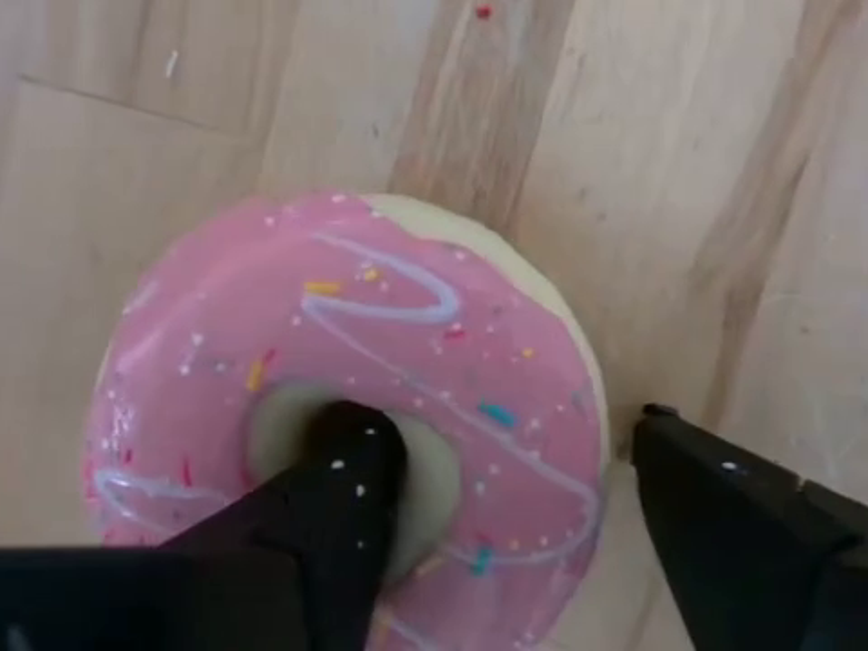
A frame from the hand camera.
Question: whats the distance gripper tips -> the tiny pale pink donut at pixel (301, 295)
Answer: About 5.1 cm.

